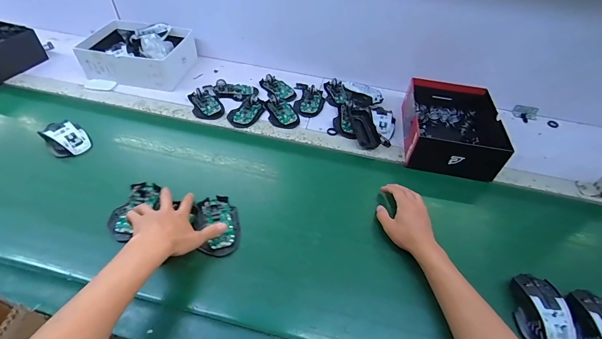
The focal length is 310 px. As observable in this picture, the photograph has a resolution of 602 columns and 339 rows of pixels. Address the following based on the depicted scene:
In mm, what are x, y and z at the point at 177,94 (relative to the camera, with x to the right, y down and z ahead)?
(-322, -197, 809)

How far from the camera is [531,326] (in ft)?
1.469

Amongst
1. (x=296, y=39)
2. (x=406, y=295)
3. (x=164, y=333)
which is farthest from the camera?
(x=296, y=39)

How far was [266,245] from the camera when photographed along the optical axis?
1.749 feet

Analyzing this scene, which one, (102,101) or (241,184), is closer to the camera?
(241,184)

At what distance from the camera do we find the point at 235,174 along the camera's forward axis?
63.7 cm

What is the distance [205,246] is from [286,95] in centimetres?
45.8

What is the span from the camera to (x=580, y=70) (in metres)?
0.551

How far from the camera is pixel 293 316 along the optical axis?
1.492 feet

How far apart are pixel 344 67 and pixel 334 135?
19.73 inches

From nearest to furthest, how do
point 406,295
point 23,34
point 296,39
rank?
1. point 406,295
2. point 23,34
3. point 296,39

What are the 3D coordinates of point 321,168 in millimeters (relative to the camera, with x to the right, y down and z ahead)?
(42, -2, 648)

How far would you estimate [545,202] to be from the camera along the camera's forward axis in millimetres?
628

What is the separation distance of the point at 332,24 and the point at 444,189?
670 mm

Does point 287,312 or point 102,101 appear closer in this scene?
point 287,312

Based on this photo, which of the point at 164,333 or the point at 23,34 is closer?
the point at 164,333

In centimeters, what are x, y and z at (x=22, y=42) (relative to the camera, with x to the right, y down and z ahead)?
(-73.8, -33.6, 82.0)

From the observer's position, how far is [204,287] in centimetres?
48.2

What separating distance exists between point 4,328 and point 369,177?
23.01 inches

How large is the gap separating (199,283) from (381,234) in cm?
31.6

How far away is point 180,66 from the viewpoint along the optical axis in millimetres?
836

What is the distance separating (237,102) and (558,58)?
66.5cm

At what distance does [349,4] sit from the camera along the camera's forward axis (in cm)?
93.2
